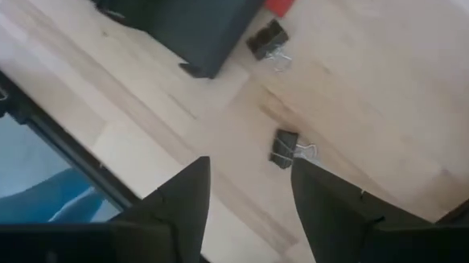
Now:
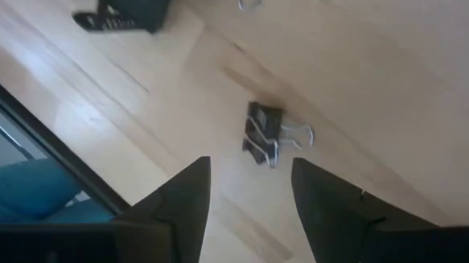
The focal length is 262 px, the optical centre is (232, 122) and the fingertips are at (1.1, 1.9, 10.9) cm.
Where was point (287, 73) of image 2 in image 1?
[302, 111]
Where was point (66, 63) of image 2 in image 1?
[125, 95]
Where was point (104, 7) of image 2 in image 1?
[177, 58]
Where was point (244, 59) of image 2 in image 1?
[275, 100]
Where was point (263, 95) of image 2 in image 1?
[285, 124]
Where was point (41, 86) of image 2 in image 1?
[91, 111]
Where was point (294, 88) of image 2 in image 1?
[306, 121]
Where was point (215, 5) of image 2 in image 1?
[258, 66]
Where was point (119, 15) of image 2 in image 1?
[187, 64]
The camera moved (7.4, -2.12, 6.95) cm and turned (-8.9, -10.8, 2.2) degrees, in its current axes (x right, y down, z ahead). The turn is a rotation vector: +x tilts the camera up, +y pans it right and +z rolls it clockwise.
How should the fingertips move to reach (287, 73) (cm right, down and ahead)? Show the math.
Same point in image 1: (302, 111)
Lens distortion: small
Corrected for the turn = (302, 111) rotated by (8.9, 10.8, -2.2) degrees = (359, 63)
Disparity in x = 359 - 287 = 72 px
Pixels from centre = 359 - 232 = 127 px
Depth = (focal length · move right - pixels from centre · move ahead) / disparity = (262 · 7.4 - 127 · 6.95) / 72 = (1938.8 - 882.65) / 72 = 1056.15 / 72 = 14.7 cm
Right of the camera = (x - centre x) · depth / focal length = (287 - 232) · 14.7 / 262 = 3.1 cm
Down from the camera = (y - centre y) · depth / focal length = (73 - 122) · 14.7 / 262 = -2.7 cm
Offset = (right, down, depth) - fingertips = (3.1, -2.7, 14.7) - (1.1, 1.9, 10.9) = (2.0, -4.6, 3.8) cm
Is that point where the fingertips would close? no
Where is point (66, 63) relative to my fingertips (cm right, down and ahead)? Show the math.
Same point in image 1: (125, 95)
Lens distortion: small
Corrected for the turn = (125, 95) rotated by (8.9, 10.8, -2.2) degrees = (175, 59)
Disparity in x = 175 - 66 = 109 px
Pixels from centre = 175 - 232 = -57 px
Depth = (focal length · move right - pixels from centre · move ahead) / disparity = (262 · 7.4 - (-57) · 6.95) / 109 = (1938.8 - (-396.15)) / 109 = 2334.95 / 109 = 21.4 cm
Right of the camera ≈ -13.7 cm
Down from the camera ≈ -4.9 cm
Offset = (right, down, depth) - fingertips = (-13.7, -4.9, 21.4) - (1.1, 1.9, 10.9) = (-14.8, -6.8, 10.5) cm
Is that point where the fingertips would close? no
